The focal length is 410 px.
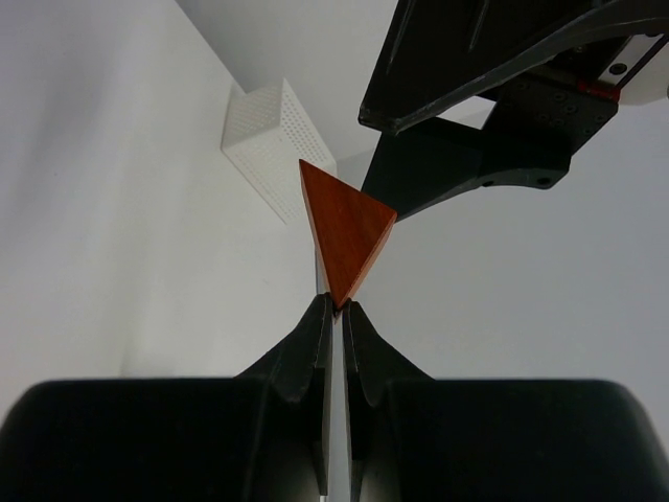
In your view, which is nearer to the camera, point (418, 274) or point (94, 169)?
point (94, 169)

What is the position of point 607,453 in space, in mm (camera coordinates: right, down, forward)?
(19, 14, 30)

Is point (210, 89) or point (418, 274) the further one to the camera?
point (418, 274)

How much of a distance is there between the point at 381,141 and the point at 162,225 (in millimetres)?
316

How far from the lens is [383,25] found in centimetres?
74.7

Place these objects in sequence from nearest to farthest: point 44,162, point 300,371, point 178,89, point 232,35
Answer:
point 300,371 < point 44,162 < point 178,89 < point 232,35

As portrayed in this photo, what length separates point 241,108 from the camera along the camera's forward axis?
64.4 cm

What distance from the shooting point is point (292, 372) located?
0.08 metres

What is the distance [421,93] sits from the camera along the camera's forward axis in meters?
0.12

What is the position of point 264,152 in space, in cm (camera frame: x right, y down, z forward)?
(-11.4, -15.3, 60.6)

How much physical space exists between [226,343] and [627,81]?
1.490 ft

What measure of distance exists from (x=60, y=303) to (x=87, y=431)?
1.140 feet

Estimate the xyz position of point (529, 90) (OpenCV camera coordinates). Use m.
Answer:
(0.086, -0.076, 0.188)

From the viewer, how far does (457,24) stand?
12.5 centimetres

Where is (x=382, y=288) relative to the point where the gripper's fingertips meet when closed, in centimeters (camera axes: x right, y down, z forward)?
(8.4, 4.3, 68.9)

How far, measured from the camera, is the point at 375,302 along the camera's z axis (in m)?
0.83

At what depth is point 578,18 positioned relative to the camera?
118 mm

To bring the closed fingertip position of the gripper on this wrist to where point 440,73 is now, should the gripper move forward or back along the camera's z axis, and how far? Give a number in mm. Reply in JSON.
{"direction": "back", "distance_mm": 28}

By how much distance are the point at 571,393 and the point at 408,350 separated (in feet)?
2.46

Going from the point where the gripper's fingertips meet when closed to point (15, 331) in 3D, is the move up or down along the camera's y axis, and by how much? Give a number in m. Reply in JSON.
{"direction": "down", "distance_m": 0.030}

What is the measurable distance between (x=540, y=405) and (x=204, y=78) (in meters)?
0.68

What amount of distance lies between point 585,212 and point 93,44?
0.78 m

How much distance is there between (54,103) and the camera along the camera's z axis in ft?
1.17

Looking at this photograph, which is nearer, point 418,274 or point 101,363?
point 101,363

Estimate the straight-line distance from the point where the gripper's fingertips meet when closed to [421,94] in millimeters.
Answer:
79

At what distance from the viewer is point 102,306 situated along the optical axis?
0.35 m

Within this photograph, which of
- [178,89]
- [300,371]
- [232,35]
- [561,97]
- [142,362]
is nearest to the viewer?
[300,371]
